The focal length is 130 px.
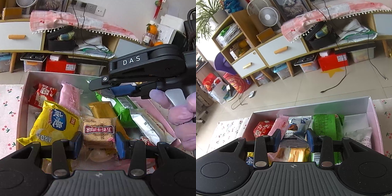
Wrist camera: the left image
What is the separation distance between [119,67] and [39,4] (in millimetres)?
1060

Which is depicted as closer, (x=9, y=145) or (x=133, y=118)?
(x=9, y=145)

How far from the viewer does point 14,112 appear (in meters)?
0.19

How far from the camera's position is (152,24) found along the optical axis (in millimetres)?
1037

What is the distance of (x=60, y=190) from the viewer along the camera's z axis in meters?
0.04

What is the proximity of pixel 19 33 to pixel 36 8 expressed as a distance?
320 millimetres

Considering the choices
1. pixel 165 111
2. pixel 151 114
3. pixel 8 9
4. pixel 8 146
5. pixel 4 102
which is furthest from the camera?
pixel 8 9

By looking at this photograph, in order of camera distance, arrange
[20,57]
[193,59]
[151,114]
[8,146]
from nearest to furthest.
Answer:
[193,59] → [8,146] → [151,114] → [20,57]

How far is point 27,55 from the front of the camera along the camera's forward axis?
2.618 feet

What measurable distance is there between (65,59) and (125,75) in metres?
0.86

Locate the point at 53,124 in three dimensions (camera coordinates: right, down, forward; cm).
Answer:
(-5.0, 3.0, 13.9)

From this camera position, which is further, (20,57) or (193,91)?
(20,57)

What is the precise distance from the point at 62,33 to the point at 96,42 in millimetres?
279

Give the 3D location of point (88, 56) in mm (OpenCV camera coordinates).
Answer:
(-67, -300, 905)

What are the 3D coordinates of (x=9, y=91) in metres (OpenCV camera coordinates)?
(-0.182, -0.016, 0.223)

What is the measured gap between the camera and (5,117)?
17.3cm

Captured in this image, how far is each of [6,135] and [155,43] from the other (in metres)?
1.28

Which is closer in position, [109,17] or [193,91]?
[193,91]

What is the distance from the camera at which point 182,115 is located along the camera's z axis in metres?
0.11

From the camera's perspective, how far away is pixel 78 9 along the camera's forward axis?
0.89 m

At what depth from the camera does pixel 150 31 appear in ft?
3.43

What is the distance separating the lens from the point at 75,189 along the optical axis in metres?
0.04

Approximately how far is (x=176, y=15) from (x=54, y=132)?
1782mm
